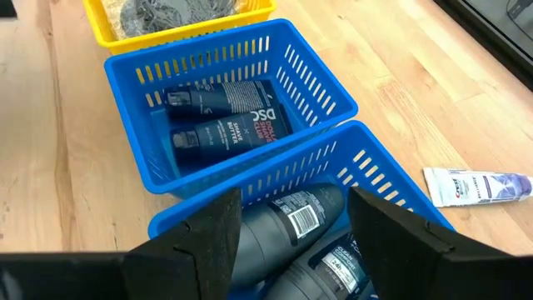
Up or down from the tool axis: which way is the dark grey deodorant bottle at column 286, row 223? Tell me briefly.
Move down.
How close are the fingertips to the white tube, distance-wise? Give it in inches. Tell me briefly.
My estimate: 7.8 in.
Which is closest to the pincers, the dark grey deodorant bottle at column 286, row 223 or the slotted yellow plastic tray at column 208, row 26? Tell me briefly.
The dark grey deodorant bottle — that one's closer.
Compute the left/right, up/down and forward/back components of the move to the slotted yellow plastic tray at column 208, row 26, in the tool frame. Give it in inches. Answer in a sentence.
Go 2.3 in to the left, 2.9 in up and 5.8 in forward.
